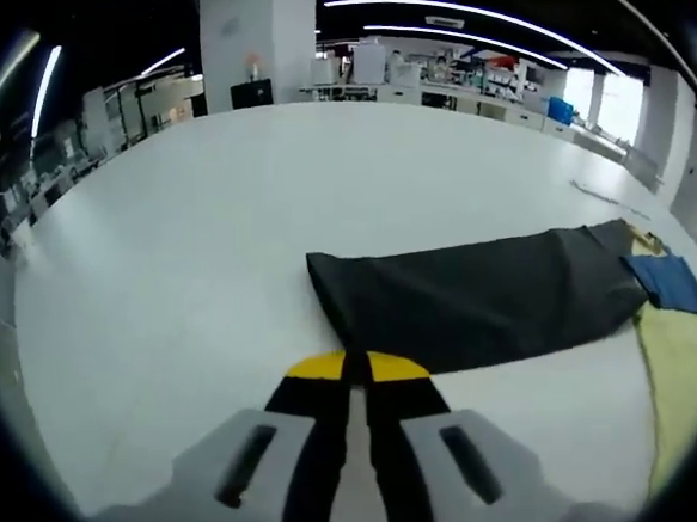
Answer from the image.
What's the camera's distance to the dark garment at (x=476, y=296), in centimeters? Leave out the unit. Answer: 15.7
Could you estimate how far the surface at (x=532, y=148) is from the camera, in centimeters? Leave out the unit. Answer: 47.0
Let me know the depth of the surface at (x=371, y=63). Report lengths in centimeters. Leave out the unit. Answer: 171.5
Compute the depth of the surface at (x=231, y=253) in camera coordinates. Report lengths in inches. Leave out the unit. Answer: 7.9
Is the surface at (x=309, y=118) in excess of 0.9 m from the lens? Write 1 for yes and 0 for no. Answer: 0
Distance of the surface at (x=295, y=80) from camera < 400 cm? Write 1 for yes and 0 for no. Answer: 1
